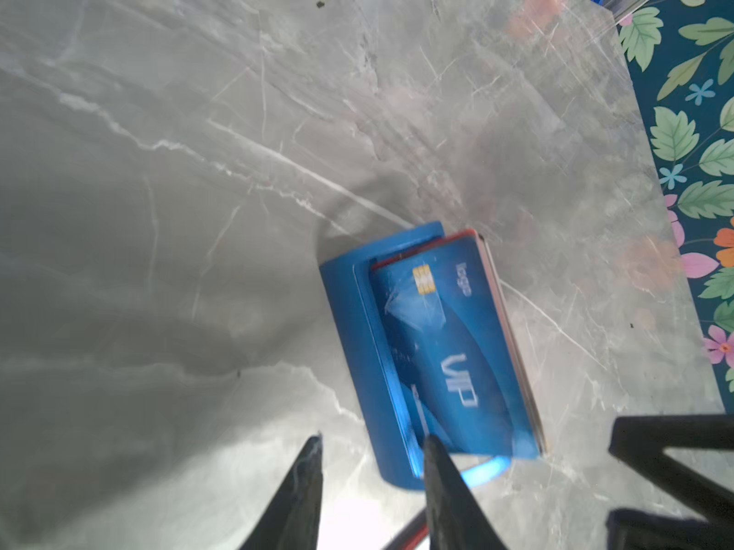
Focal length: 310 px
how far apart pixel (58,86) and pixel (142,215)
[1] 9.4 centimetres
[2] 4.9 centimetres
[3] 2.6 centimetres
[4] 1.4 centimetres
2
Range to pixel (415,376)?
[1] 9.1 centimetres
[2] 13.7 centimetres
2
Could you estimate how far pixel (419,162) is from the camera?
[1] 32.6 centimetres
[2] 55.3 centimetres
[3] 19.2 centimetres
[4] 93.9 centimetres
3
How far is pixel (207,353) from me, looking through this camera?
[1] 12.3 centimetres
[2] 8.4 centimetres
1
